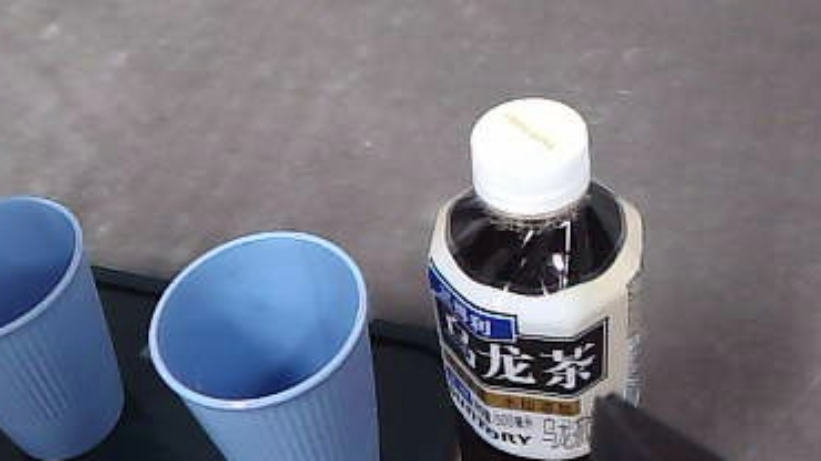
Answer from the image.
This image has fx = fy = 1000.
1. Which way should the gripper move sideways to back away from the bottle at column 533, row 271, left or right, from the camera's view?
Left.
2. Seen from the wrist camera, if a straight sideways move brings the gripper against the bottle at column 533, row 271, which side of the bottle at column 533, row 271, left or right, gets touched?
Left.
